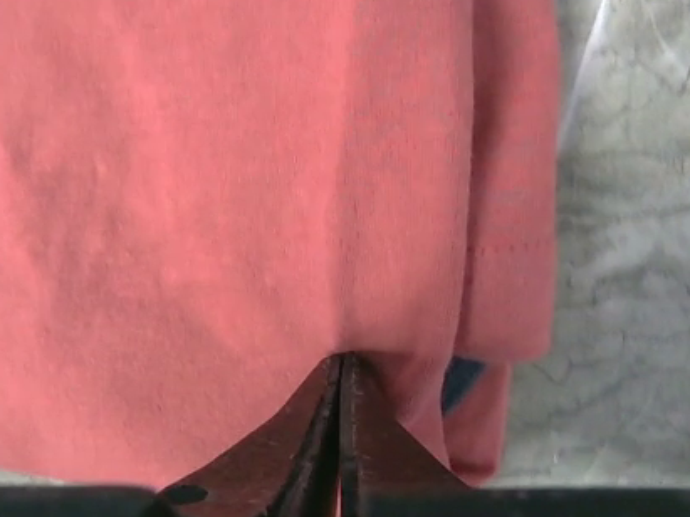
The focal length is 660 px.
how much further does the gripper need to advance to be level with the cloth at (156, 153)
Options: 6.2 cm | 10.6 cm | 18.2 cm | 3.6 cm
3.6 cm
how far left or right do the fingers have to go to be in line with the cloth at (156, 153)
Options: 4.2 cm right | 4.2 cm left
4.2 cm left
